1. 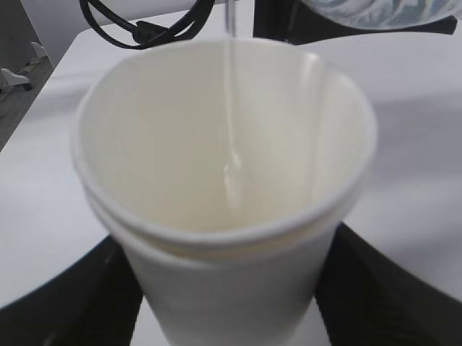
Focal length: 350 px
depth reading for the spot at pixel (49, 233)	26 cm.
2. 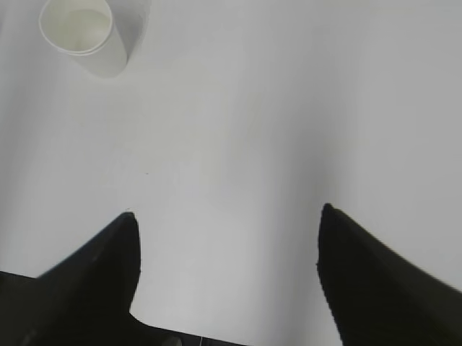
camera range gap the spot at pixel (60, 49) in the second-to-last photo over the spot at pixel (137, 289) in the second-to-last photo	51 cm.
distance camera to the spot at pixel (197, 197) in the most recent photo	43 cm.
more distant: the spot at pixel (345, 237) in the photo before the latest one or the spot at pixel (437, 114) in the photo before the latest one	The spot at pixel (437, 114) in the photo before the latest one.
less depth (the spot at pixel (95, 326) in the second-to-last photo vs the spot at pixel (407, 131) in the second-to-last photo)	The spot at pixel (95, 326) in the second-to-last photo.
